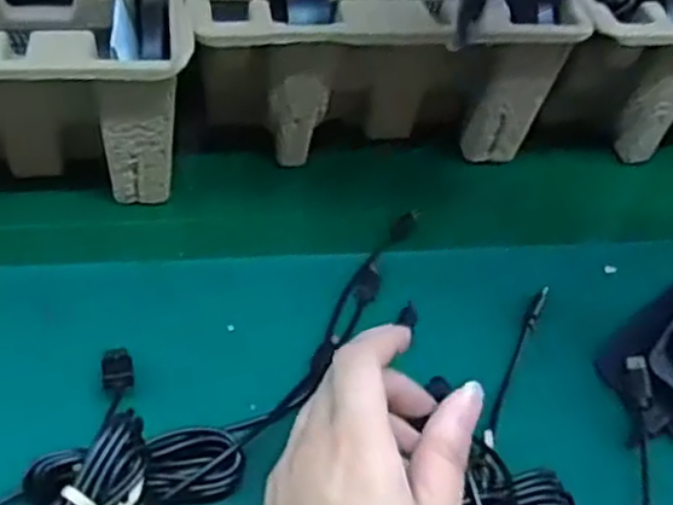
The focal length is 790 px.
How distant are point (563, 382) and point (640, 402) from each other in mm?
42

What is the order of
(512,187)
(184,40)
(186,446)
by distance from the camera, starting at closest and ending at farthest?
1. (186,446)
2. (184,40)
3. (512,187)

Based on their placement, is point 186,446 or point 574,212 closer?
point 186,446

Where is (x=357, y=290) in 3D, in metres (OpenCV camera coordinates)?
(0.010, 0.020, 0.427)

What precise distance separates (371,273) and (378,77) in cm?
13.2

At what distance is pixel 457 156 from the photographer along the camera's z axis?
53.0 centimetres

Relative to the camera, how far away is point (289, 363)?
1.306 feet

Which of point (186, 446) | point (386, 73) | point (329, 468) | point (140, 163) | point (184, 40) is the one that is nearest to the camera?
point (329, 468)

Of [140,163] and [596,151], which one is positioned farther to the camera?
[596,151]

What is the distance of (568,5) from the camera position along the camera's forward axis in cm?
46.4

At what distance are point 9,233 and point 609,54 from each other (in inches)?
14.87

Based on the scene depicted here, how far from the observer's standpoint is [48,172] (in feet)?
1.54

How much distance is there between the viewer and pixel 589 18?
1.507ft

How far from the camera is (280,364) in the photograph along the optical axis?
0.40m

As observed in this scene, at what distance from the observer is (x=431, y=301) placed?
0.43m

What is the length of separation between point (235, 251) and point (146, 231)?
0.192ft

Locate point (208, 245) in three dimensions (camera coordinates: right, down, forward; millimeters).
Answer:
(-83, -4, 508)

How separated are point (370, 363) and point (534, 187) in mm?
290

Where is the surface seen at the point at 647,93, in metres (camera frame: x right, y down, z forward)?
(0.191, -0.099, 0.509)

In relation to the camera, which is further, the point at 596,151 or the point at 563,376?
the point at 596,151

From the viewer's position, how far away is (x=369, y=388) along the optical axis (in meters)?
0.29

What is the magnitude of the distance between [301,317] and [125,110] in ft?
0.47

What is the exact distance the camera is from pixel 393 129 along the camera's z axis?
1.711 ft
